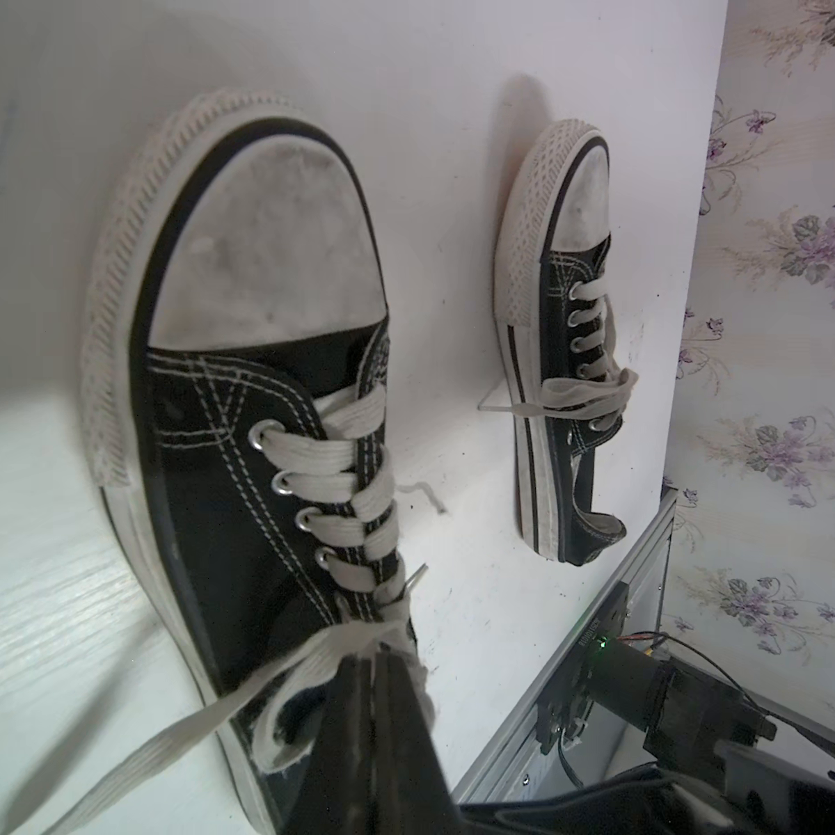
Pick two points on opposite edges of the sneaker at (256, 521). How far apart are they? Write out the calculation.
Physical span: about 22.1 cm
Edges: (239, 797), (284, 99)
Span in pixels = sqrt((284 - 239)^2 + (797 - 99)^2) = 699 px
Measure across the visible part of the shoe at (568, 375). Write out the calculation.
Physical span: about 24.5 cm
Edges: (540, 136), (591, 559)
Span in pixels = sqrt((591 - 540)^2 + (559 - 136)^2) = 426 px
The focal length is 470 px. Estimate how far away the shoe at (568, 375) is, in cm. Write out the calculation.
Distance = focal length * physical span / span in pixels = 470 * 24.5 / 426 = 27.0 cm
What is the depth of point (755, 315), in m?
0.580
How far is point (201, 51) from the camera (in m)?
0.129
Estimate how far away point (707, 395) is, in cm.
63.7
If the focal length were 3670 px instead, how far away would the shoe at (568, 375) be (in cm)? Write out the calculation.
Distance = focal length * physical span / span in pixels = 3670 * 24.5 / 426 = 211.1 cm
